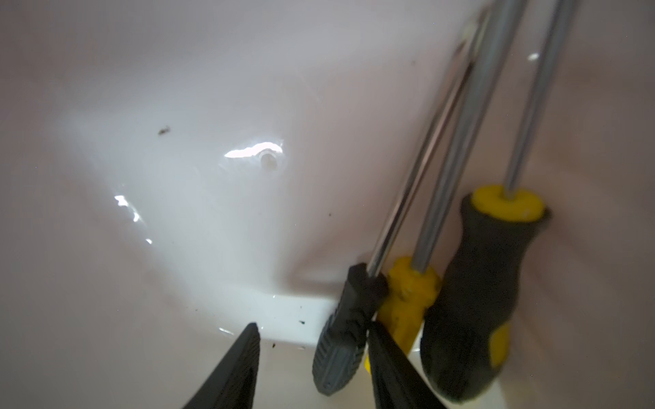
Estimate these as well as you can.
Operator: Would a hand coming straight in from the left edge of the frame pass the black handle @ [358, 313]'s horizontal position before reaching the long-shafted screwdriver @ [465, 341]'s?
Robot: Yes.
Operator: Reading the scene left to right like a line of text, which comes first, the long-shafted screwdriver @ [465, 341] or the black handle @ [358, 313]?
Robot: The black handle.
